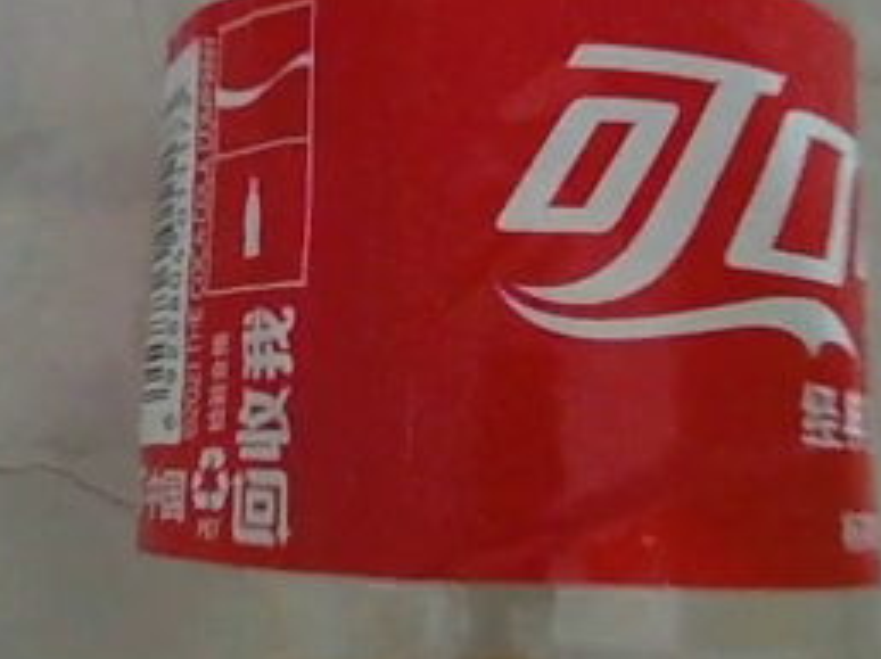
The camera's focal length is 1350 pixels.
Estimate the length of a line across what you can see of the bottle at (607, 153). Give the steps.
Actual size ≈ 5.6 cm
Opposite edges: (162, 153), (855, 153)
Apparent size = 855 − 162 = 693 px
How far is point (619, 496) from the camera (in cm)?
9.0
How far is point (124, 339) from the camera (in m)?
0.149
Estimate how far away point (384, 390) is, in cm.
9.4
